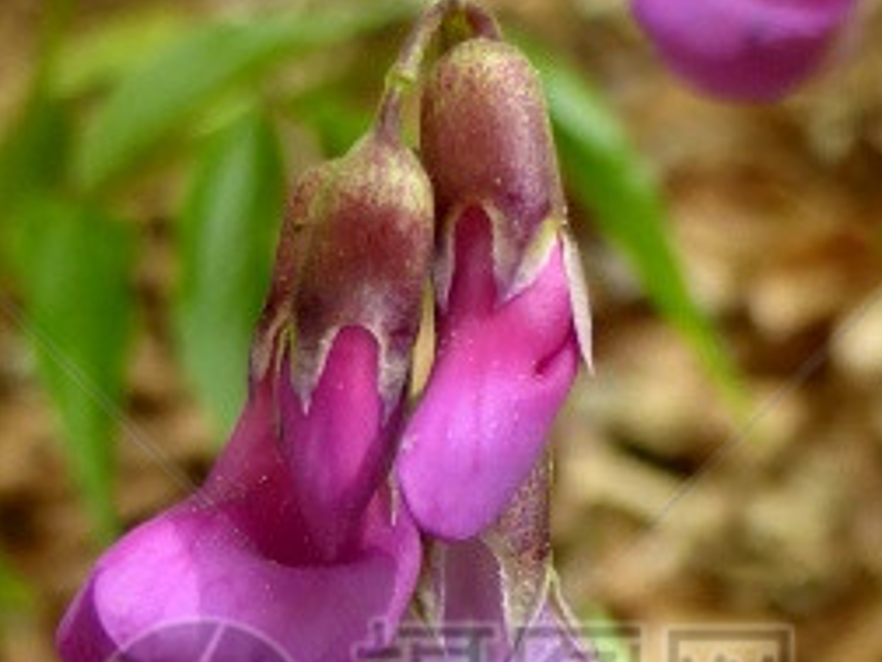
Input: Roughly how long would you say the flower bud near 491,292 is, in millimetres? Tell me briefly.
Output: In real life, the flower bud near 491,292 is about 16 mm long.
